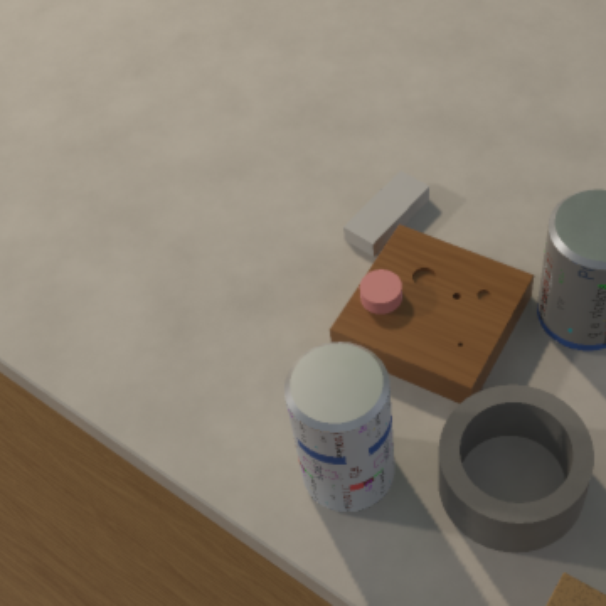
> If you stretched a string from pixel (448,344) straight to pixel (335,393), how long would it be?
Approximately 15.4 cm
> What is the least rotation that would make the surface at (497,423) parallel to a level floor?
Approximately 90 degrees
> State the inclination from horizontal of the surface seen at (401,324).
Approximately 0 degrees
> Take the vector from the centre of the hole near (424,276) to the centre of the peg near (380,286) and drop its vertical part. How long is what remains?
Approximately 3.8 cm
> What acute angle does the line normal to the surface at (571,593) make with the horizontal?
Approximately 90 degrees
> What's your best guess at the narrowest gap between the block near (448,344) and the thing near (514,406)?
Approximately 1.5 cm
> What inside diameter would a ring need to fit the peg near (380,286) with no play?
Approximately 3.2 cm
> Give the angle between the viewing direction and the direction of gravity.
Approximately 36 degrees
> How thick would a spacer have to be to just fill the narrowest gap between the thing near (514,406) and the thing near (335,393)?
Approximately 3.1 cm
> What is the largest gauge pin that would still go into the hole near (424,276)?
Approximately 1.9 cm
